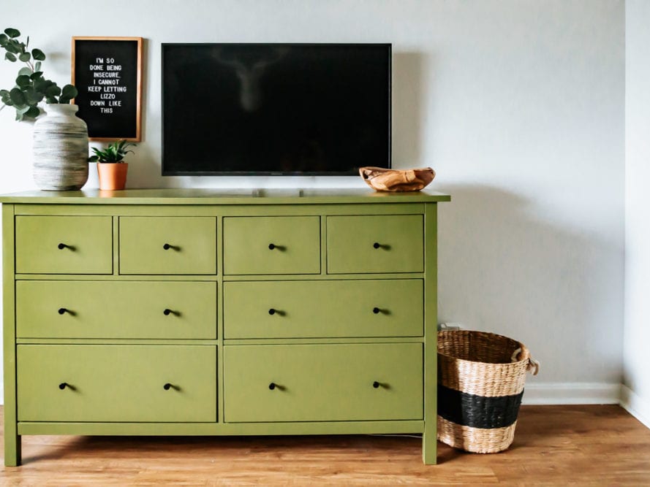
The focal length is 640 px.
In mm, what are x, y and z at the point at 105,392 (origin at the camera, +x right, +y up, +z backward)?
(-782, -532, -2267)

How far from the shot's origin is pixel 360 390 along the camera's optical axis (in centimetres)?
229

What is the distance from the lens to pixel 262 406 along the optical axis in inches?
90.0

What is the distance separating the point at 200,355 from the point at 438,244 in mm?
1184

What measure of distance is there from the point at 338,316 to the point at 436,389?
0.46 metres

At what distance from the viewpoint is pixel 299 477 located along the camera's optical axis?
2183 mm

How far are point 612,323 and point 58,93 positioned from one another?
261cm

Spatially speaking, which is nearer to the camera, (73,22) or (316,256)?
(316,256)

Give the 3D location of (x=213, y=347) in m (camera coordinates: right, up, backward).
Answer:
(-0.40, -0.37, -2.27)

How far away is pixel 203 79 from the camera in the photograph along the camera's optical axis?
271cm

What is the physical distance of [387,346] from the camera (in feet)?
7.49

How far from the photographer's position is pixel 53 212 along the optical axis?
2224 mm

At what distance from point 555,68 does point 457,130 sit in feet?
1.66

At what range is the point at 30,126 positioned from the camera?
279 centimetres

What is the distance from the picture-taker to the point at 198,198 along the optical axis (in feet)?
7.24

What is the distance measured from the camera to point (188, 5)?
2.76 metres

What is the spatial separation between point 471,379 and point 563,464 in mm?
430

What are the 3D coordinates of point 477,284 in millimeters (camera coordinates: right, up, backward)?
(683, -183, -2863)

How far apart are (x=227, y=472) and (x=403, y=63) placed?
182 cm

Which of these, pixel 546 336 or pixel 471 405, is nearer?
pixel 471 405
